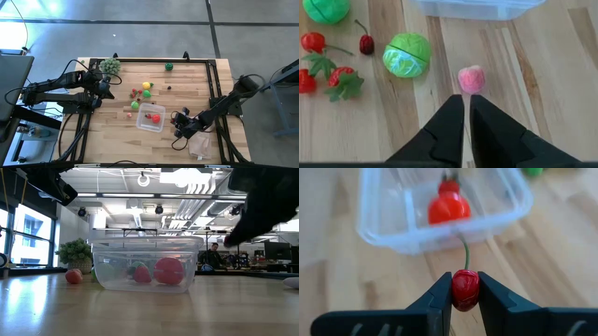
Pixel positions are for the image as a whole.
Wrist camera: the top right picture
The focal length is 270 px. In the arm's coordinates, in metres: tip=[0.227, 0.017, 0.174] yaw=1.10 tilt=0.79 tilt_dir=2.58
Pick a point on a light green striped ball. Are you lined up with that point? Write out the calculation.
Light green striped ball: pixel (407, 54)
Spot straight below the gripper: (439, 158)
Gap right in the picture ≈ -0.038 m
Gap up in the picture ≈ 0.099 m
Picture right, in the arm's axes = (cos(yaw), sin(yaw)) = (cos(1.10), sin(1.10)) = (0.454, 0.891)
Picture up, in the arm's axes = (-sin(yaw), cos(yaw)) = (-0.891, 0.454)
Move = gap right × picture right + gap up × picture up = -0.038 × (0.454, 0.891) + 0.099 × (-0.891, 0.454) = (-0.105, 0.011) m
New position = tip + move = (0.227, 0.017) + (-0.105, 0.011) = (0.122, 0.028) m
Length of the move = √((-0.105)² + 0.011²) = 0.106 m
Lined up (within 0.02 m)? 0.106 ≥ 0.02, so no
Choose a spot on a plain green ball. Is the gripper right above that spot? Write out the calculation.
Plain green ball: pixel (326, 1)
Spot straight below the gripper: (439, 158)
Gap right in the picture ≈ -0.131 m
Gap up in the picture ≈ 0.161 m
Picture right, in the arm's axes = (cos(yaw), sin(yaw)) = (cos(1.10), sin(1.10)) = (0.454, 0.891)
Picture up, in the arm's axes = (-sin(yaw), cos(yaw)) = (-0.891, 0.454)
Move = gap right × picture right + gap up × picture up = -0.131 × (0.454, 0.891) + 0.161 × (-0.891, 0.454) = (-0.203, -0.044) m
New position = tip + move = (0.227, 0.017) + (-0.203, -0.044) = (0.024, -0.027) m
Length of the move = √((-0.203)² + (-0.044)²) = 0.208 m
Lined up (within 0.02 m)? 0.208 ≥ 0.02, so no
